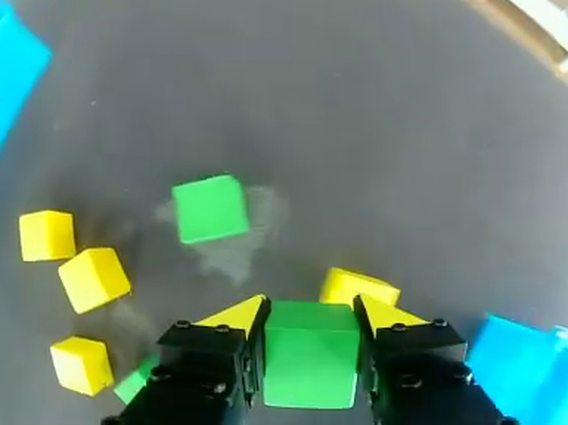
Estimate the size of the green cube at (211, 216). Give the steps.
Physical size: about 2.9 cm
Edge pixels: (204, 180), (216, 238)
Apparent size = sqrt((216 - 204)^2 + (238 - 180)^2) = 59 px
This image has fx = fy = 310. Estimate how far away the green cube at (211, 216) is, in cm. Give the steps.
Depth = focal length * physical size / apparent size = 310 * 2.9 / 59 = 15.2 cm
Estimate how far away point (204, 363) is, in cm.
6.8
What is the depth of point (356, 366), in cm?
9.1
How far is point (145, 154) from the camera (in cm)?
17.1
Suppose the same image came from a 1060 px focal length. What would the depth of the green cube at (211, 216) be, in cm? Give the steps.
Depth = focal length * physical size / apparent size = 1060 * 2.9 / 59 = 52.1 cm
